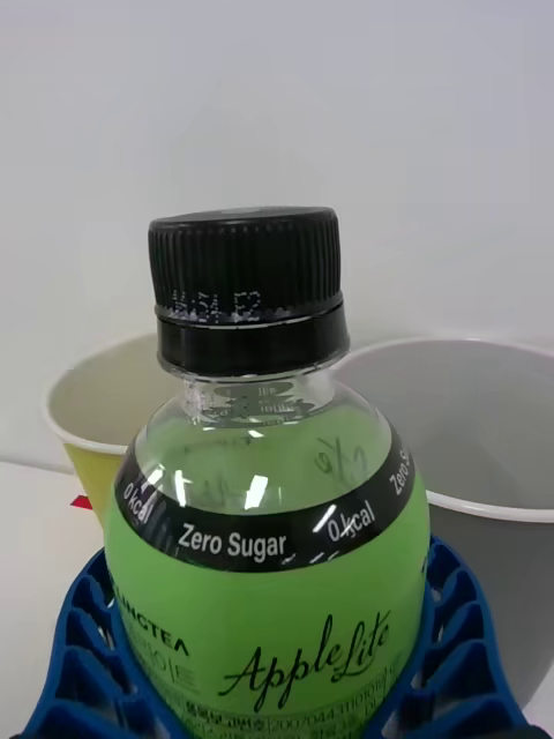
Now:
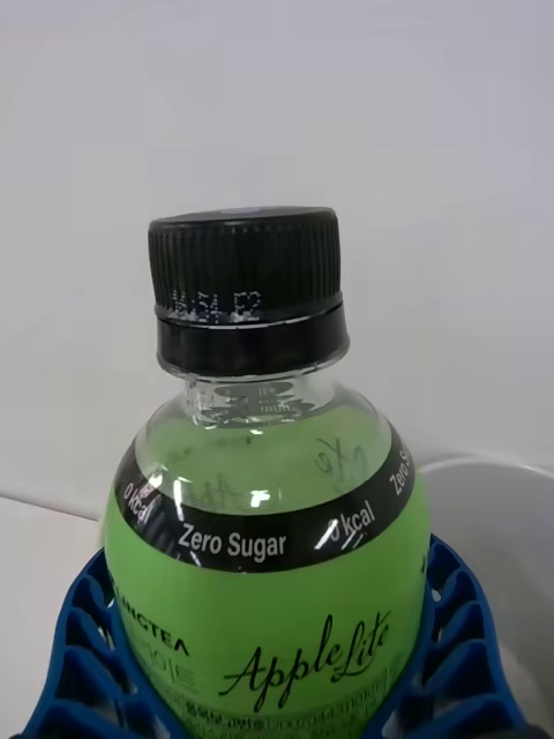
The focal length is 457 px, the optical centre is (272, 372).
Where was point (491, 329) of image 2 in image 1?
[425, 175]
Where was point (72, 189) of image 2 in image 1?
[45, 75]
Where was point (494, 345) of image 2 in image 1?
[431, 193]
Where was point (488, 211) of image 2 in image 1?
[411, 48]
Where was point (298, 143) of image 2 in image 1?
[244, 6]
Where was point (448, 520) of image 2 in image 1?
[403, 397]
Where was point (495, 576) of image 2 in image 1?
[457, 466]
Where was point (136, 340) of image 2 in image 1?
[101, 234]
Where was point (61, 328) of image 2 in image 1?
[31, 231]
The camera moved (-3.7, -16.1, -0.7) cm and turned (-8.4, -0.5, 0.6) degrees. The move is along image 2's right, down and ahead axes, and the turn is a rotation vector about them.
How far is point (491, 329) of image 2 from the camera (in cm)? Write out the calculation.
Same point in image 1: (425, 175)
Lens distortion: small
With the camera's turn undone = (425, 175) rotated by (8.4, 0.5, -0.6) degrees = (439, 87)
Parallax in y = 87 − 329 = -242 px
Pixels from centre = 87 − 372 = -285 px
Depth = (focal length × move down − pixels from centre × move ahead) ÷ parallax = (457 × (-16.1) − (-285) × (-0.7)) ÷ (-242) = (-7357.7 − 199.5) ÷ (-242) = -7557.2 ÷ (-242) = 31.2 cm
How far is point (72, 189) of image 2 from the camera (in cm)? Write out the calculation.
Same point in image 1: (45, 75)
Lens distortion: too large to triangulate
Depth by eye ≈ 34.6 cm
